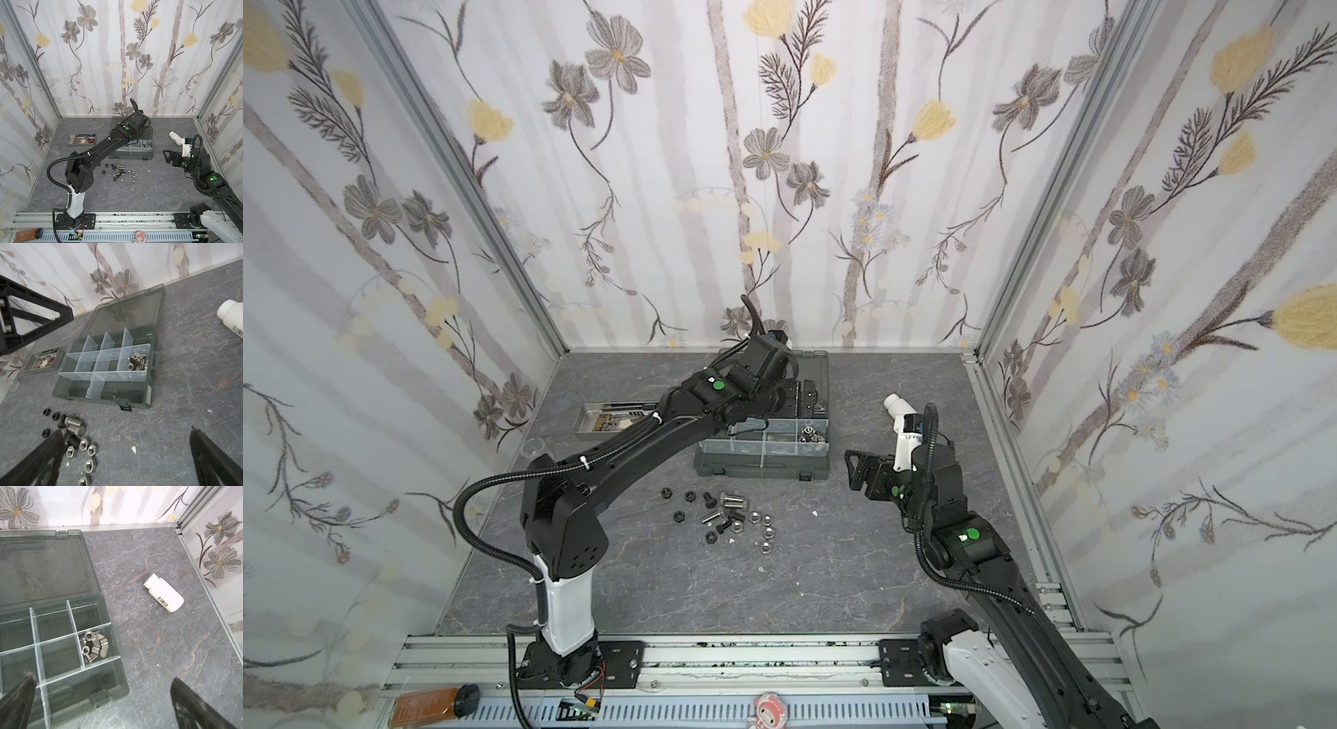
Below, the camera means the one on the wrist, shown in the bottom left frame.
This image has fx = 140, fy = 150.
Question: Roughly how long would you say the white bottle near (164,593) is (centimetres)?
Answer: 10.9 centimetres

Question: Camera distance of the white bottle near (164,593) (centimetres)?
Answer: 35.5 centimetres

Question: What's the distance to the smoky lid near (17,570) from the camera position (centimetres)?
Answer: 31.2 centimetres

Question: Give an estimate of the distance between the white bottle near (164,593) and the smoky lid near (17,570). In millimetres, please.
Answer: 364 millimetres

